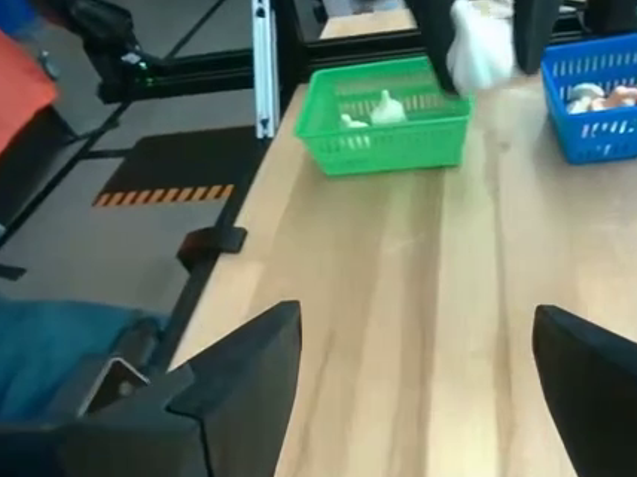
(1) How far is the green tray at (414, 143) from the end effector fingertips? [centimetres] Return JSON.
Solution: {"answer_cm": 31.8}
